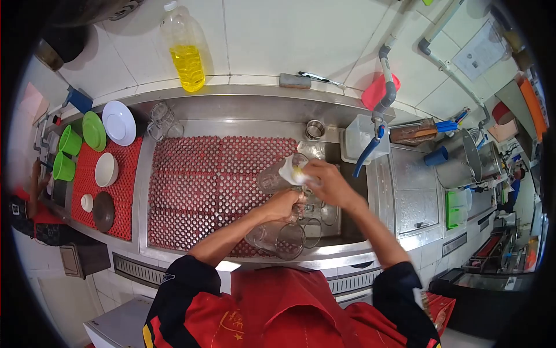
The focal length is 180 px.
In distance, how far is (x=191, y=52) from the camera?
0.362 m

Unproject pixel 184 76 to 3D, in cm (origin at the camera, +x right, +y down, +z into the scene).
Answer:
(-28.6, -29.1, 42.2)

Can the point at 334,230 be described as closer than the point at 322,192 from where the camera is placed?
No

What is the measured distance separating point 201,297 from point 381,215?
68.2cm

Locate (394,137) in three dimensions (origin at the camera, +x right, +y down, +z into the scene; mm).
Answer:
(524, -163, 692)

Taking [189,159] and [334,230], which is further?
[334,230]

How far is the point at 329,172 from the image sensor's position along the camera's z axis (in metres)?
0.358

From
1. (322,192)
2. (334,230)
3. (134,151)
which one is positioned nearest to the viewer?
(322,192)

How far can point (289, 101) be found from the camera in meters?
0.558

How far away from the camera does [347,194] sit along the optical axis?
1.132 ft

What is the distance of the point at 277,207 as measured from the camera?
0.420m

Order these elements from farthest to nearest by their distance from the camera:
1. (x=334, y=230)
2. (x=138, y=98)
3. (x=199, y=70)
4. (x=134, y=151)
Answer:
(x=334, y=230) → (x=134, y=151) → (x=138, y=98) → (x=199, y=70)

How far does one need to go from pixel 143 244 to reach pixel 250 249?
1.384 feet

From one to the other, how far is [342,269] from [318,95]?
1357mm

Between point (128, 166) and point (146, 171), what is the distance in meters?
0.118

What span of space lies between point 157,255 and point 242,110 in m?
0.621

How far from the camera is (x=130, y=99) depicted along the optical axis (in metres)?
0.457

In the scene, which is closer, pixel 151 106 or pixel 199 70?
pixel 199 70

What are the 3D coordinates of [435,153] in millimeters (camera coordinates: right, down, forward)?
(773, -98, 635)

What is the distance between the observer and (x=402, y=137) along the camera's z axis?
0.674m

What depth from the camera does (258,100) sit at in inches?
21.77

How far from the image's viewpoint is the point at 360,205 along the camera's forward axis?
13.28 inches

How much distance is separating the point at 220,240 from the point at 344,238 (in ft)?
2.243
